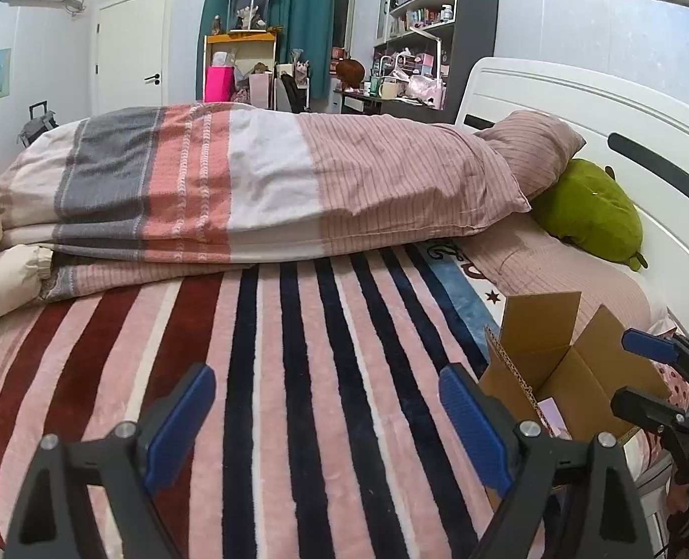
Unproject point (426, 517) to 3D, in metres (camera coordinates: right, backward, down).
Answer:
(0.087, -0.233, 0.241)

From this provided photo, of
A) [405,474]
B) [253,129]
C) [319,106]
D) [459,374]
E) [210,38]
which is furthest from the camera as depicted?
[319,106]

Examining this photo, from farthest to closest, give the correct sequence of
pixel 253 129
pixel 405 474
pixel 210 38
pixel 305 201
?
pixel 210 38
pixel 253 129
pixel 305 201
pixel 405 474

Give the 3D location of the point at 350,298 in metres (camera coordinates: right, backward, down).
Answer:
(0.011, -0.516, 0.033)

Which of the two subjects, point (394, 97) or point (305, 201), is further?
point (394, 97)

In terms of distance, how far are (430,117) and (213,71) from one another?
71.27 inches

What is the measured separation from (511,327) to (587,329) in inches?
5.02

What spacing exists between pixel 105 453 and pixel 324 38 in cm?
301.3

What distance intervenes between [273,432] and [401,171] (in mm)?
493

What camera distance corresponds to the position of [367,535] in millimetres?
216

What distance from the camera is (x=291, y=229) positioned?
1.701 feet

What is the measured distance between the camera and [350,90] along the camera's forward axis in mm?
2061

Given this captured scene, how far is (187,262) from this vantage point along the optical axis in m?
0.479

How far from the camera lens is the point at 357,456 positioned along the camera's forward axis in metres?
0.292

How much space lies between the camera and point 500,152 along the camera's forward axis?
0.578 meters

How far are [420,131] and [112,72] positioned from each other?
327.7cm

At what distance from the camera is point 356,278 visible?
56.8 centimetres

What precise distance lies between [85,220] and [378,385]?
1.838 feet

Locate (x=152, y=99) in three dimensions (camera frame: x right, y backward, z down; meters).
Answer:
(-1.853, -2.171, -1.782)

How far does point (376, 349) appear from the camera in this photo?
42.6cm

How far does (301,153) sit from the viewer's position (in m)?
0.546

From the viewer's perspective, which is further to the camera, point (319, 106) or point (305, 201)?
point (319, 106)
